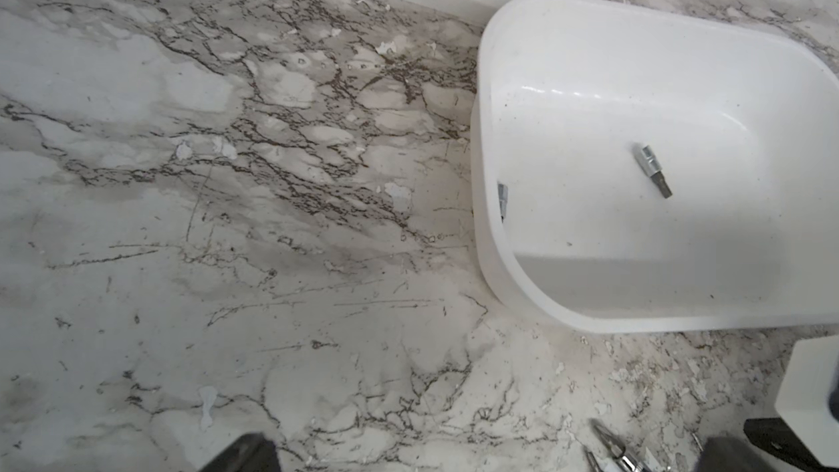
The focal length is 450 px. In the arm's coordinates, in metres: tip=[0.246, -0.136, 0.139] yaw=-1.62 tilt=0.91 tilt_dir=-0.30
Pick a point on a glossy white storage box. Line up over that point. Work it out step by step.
Glossy white storage box: pixel (772, 237)
Going straight down, the gripper lands at: (401, 428)
Gap right in the picture ≈ 0.244 m
Gap up in the picture ≈ 0.107 m
Picture right, in the arm's axes = (cos(yaw), sin(yaw)) = (cos(-1.62), sin(-1.62)) = (-0.049, -0.999)
Picture up, in the arm's axes = (-sin(yaw), cos(yaw)) = (0.999, -0.049)
Move = gap right × picture right + gap up × picture up = 0.244 × (-0.049, -0.999) + 0.107 × (0.999, -0.049) = (0.095, -0.249) m
Goal = tip + move = (0.246, -0.136) + (0.095, -0.249) = (0.341, -0.385) m
Length of the move = √(0.095² + (-0.249)²) = 0.267 m
Lined up before the move (within 0.02 m)? 0.267 ≥ 0.02, so no
